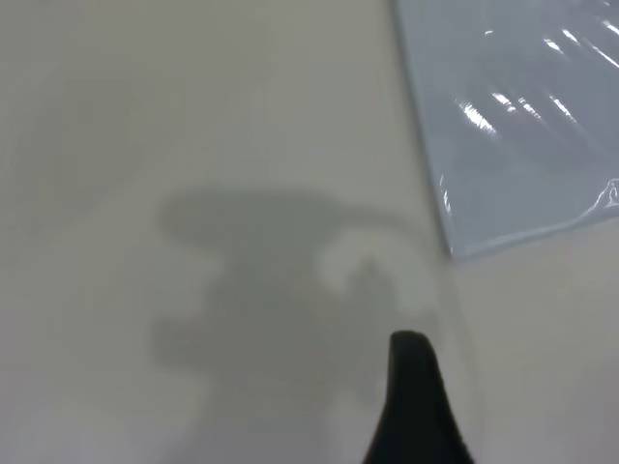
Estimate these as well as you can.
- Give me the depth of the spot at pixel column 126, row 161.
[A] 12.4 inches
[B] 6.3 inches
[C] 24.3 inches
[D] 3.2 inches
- [A] 12.4 inches
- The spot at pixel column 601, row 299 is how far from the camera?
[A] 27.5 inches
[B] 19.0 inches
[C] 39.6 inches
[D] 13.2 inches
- [D] 13.2 inches
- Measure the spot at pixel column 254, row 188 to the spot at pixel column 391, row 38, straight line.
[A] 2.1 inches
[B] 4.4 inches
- [B] 4.4 inches
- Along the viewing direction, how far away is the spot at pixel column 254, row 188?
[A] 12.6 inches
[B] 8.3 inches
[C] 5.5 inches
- [A] 12.6 inches
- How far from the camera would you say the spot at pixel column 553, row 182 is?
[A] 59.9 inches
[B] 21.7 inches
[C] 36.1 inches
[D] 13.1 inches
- [D] 13.1 inches
